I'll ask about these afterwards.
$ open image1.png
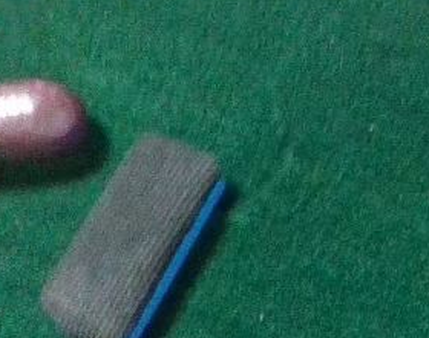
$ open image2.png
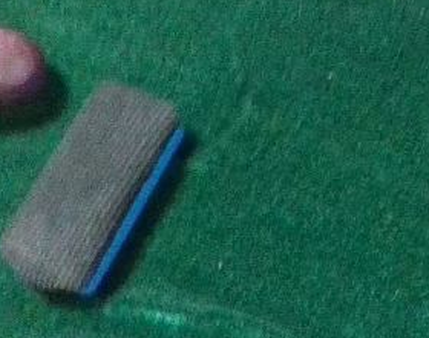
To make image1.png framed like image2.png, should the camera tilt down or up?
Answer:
Down.
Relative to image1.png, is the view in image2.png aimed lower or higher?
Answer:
Lower.
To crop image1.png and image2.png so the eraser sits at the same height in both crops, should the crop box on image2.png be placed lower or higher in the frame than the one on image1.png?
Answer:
Higher.
